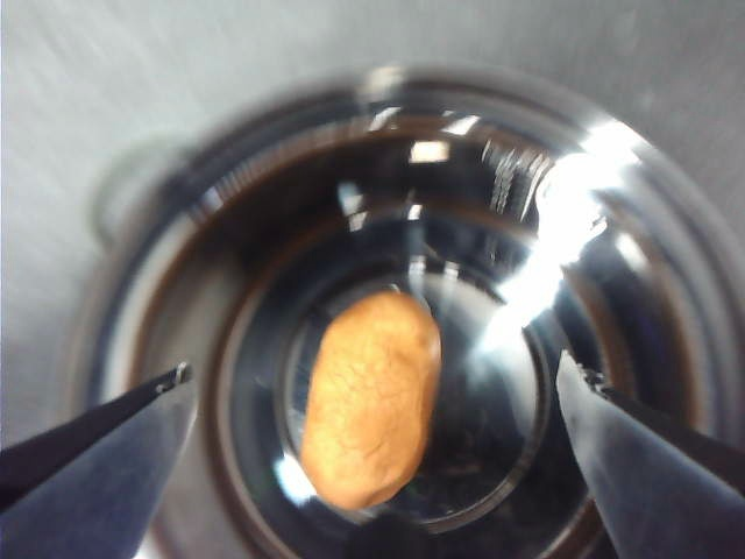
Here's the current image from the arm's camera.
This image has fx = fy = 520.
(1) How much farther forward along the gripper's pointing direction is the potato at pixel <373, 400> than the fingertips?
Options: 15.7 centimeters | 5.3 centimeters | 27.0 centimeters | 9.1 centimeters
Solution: 5.3 centimeters
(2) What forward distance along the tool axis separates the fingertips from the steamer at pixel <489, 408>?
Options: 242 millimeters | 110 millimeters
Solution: 110 millimeters
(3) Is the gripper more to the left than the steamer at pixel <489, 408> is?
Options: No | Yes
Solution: Yes
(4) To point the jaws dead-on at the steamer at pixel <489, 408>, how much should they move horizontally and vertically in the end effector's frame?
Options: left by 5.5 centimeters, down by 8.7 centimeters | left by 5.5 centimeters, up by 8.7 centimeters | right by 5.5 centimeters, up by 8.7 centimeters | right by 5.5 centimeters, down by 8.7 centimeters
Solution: right by 5.5 centimeters, down by 8.7 centimeters
